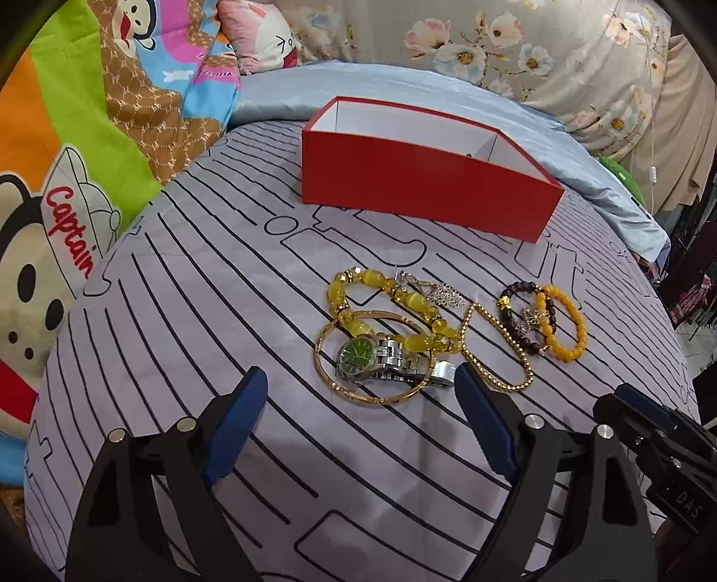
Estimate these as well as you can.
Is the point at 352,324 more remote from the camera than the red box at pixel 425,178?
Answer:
No.
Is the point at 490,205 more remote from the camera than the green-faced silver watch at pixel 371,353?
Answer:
Yes.
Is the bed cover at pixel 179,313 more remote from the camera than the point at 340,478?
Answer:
Yes.
